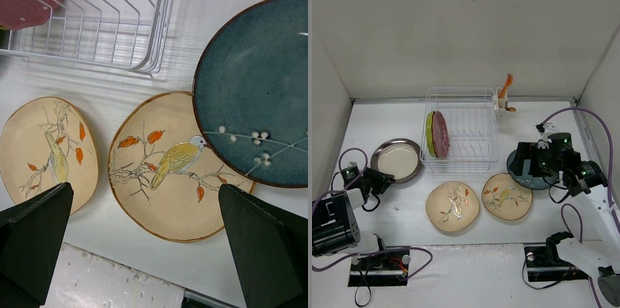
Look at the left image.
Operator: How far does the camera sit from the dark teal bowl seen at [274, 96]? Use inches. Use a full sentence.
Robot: Seen from the camera, the dark teal bowl seen at [274, 96] lies at a depth of 11.8 in.
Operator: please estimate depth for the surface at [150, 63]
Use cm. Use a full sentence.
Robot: Along the camera's viewing axis, the surface at [150, 63] is 36.5 cm out.
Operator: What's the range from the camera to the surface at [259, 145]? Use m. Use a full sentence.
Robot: The distance between the lens and the surface at [259, 145] is 0.299 m.
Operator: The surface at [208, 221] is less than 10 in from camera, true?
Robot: No.
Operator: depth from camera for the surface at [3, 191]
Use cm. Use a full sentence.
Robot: The distance between the lens and the surface at [3, 191] is 46.7 cm.
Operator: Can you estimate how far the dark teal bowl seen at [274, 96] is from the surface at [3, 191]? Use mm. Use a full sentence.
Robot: Taking depth into account, the surface at [3, 191] and the dark teal bowl seen at [274, 96] are 480 mm apart.
